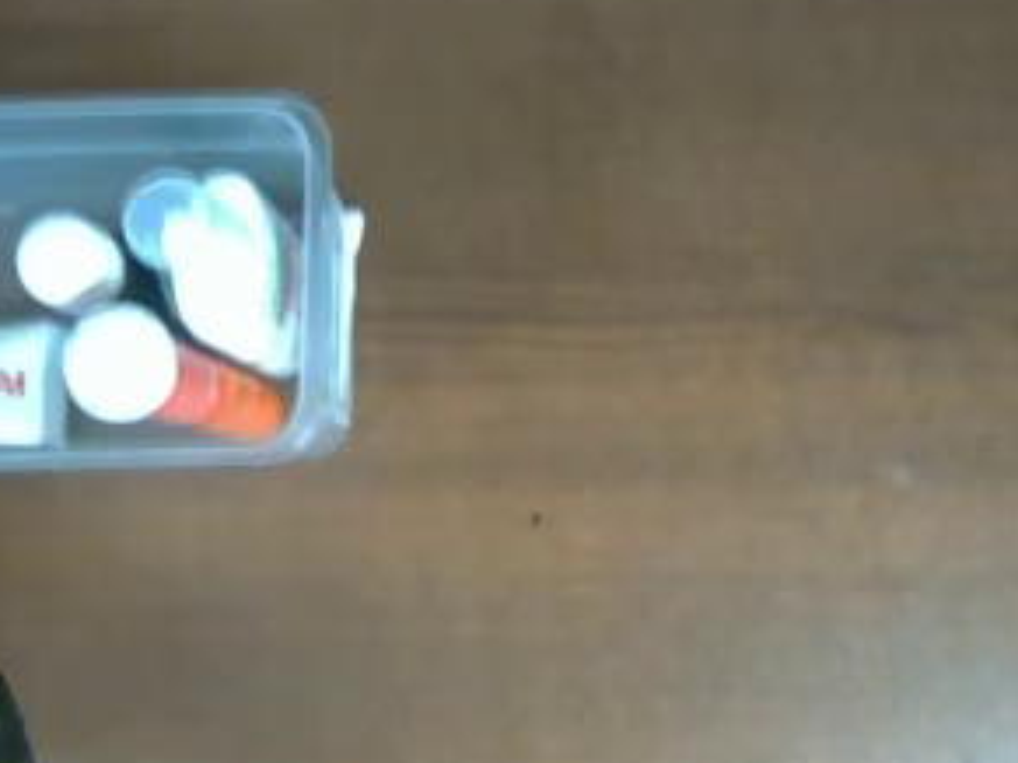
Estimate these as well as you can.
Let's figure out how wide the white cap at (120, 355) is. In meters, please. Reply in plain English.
In reality, the white cap at (120, 355) is 0.035 m wide.
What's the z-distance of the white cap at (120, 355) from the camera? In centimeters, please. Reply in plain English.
The distance between the lens and the white cap at (120, 355) is 35.5 cm.
